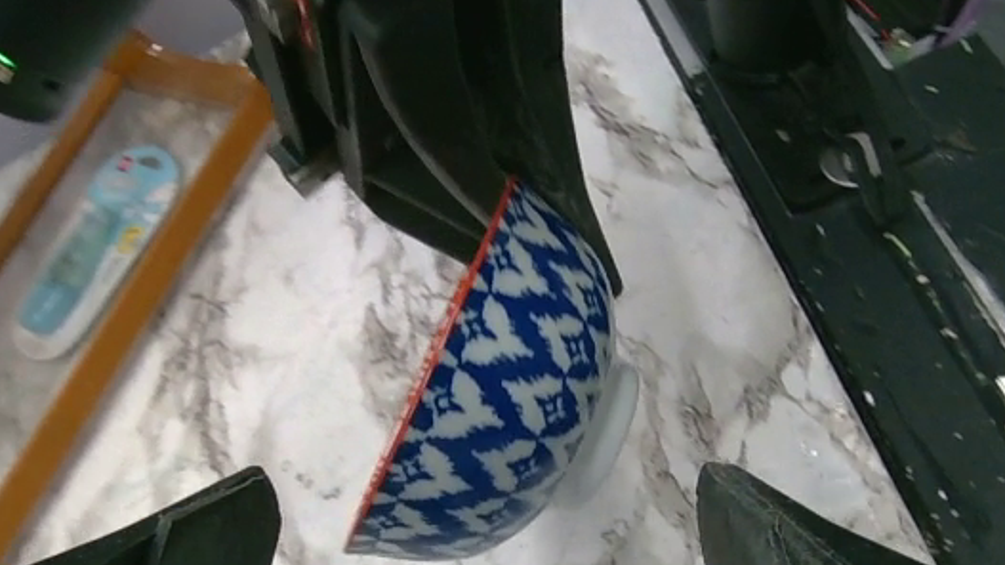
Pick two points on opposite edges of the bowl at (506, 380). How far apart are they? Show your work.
True size ≈ 8.7 cm
Edge pixels: (453, 559), (590, 252)
Apparent size = √((590 - 453)² + (559 - 252)²) = 336 px
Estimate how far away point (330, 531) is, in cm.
37.8
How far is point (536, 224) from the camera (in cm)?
18.4
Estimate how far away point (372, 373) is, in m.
0.407
